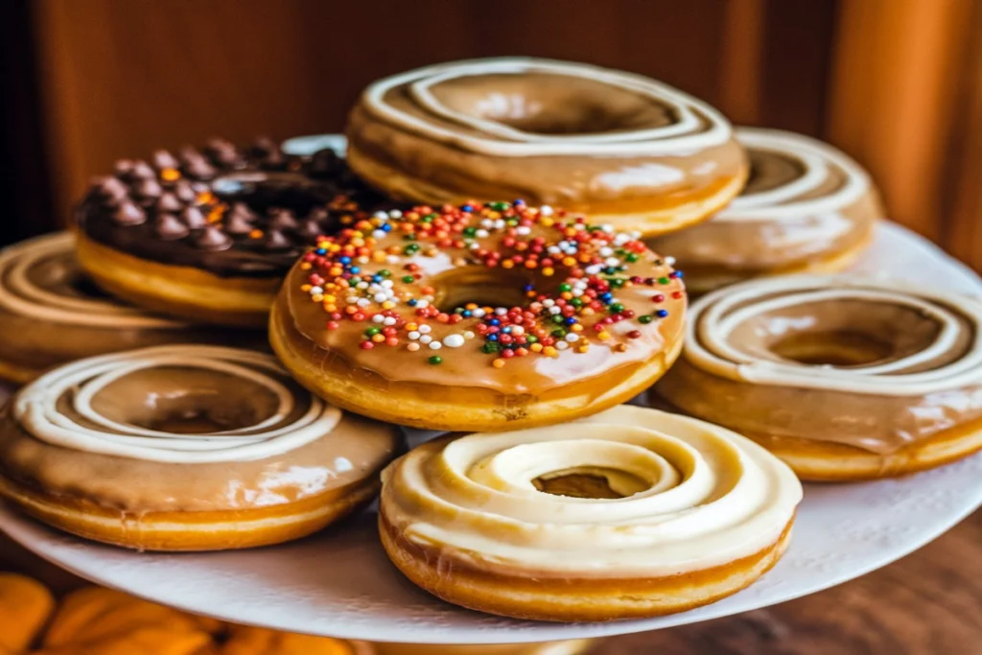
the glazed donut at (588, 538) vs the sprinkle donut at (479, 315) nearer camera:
glazed donut
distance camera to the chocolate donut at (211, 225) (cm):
41
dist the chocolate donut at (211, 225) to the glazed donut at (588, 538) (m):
0.15
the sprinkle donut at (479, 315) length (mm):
92
